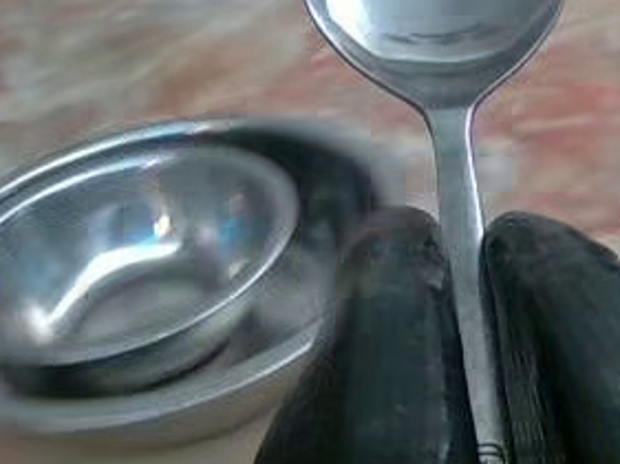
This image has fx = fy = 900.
the point at (x=93, y=294) observed depth = 0.338m.
straight-line distance the point at (x=246, y=359) to the point at (x=38, y=387) = 0.060m.
distance from camera to the point at (x=120, y=34) = 0.641m.
farther-by the point at (x=246, y=359) vs the point at (x=413, y=328) = 0.197m.
